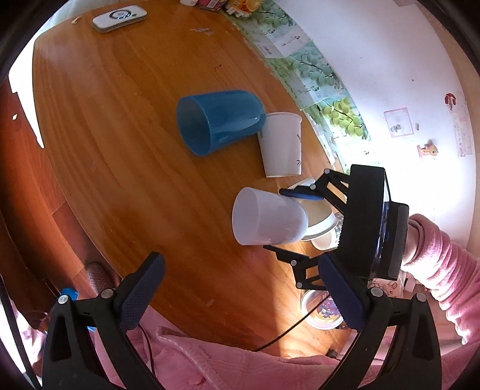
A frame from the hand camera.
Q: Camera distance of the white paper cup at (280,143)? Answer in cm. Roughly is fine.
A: About 24 cm from the camera.
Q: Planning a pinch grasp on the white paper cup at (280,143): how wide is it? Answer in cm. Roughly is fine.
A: It's about 6 cm across.
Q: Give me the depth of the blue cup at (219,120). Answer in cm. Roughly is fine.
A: Estimated at 18 cm.
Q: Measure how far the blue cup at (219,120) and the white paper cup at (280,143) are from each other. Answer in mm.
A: 97 mm
